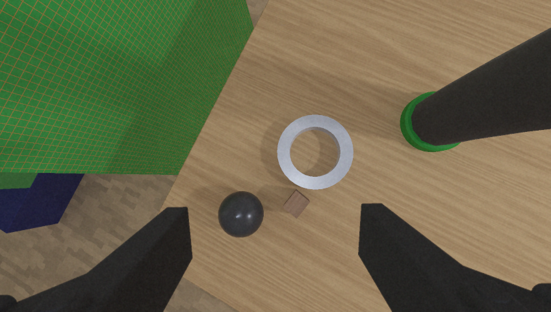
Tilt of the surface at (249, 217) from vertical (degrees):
55 deg
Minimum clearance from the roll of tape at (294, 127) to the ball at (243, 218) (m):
0.05 m
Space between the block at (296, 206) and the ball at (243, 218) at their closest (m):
0.03 m
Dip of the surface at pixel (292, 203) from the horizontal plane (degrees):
0 deg
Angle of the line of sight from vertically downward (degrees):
8 deg
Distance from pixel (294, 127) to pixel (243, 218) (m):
0.15 m
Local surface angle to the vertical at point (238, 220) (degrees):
81 deg
